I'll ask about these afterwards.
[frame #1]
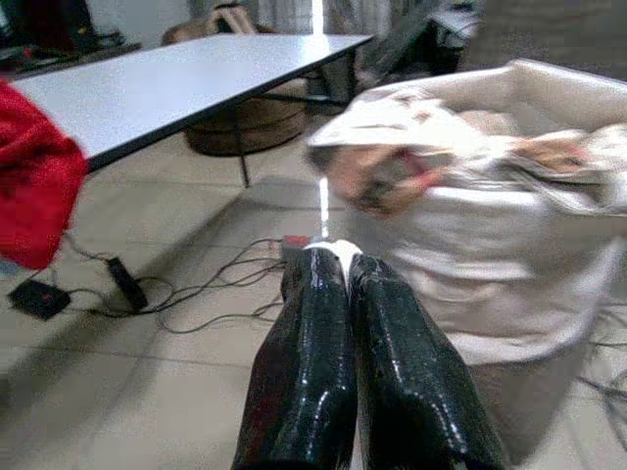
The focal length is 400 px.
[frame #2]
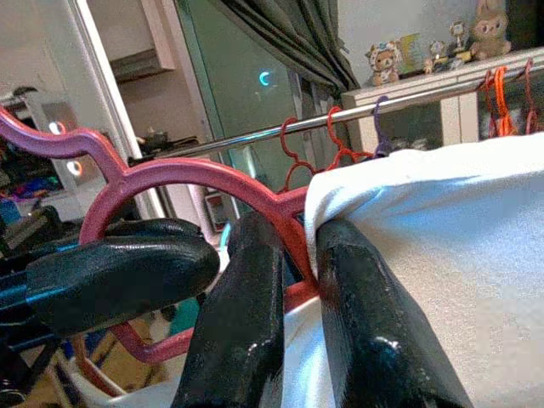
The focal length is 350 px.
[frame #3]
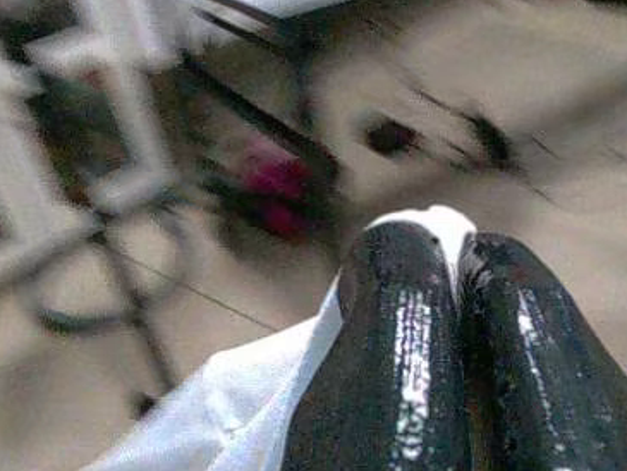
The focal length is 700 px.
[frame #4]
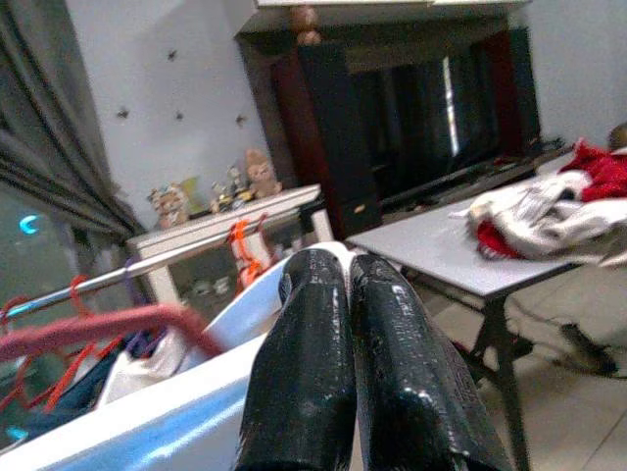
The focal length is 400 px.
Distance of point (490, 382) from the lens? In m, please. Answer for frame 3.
0.07
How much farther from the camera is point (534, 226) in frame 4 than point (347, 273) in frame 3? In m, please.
0.63
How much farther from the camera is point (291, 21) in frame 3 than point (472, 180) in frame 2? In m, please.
0.63
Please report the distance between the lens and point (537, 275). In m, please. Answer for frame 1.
0.44
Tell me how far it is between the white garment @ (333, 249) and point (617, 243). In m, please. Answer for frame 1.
0.52
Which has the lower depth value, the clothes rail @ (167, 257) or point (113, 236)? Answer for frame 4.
clothes rail @ (167, 257)
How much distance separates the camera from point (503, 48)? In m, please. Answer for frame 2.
1.14
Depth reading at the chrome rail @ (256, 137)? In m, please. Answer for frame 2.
0.67
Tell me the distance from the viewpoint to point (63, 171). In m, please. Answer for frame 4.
1.23
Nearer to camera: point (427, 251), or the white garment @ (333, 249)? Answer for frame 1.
white garment @ (333, 249)
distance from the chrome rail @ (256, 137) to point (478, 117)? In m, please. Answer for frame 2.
0.79
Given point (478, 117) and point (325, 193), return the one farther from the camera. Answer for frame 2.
point (478, 117)
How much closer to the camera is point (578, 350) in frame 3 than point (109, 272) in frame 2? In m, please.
0.04
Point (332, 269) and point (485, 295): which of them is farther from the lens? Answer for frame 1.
point (485, 295)
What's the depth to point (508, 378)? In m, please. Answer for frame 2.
0.10
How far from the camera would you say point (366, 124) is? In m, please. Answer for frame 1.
0.47
